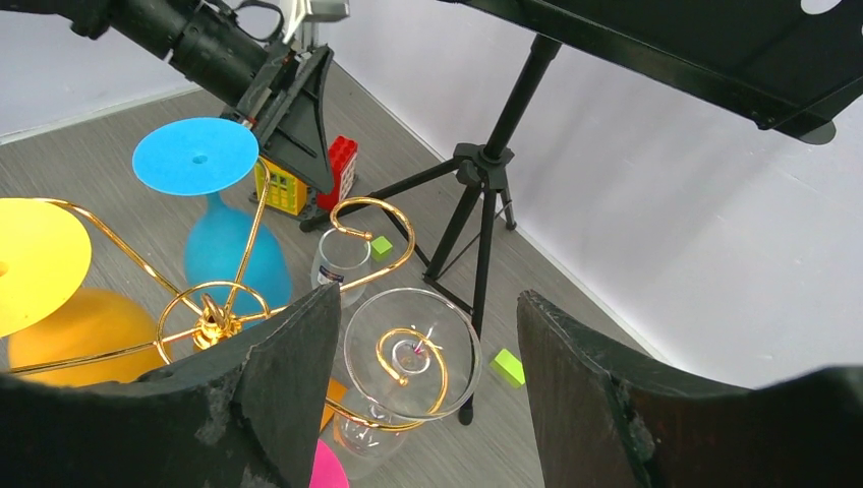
the tripod camera distance (mm) = 445
the tripod lateral position vs fingertips (mm) = 46 to the right
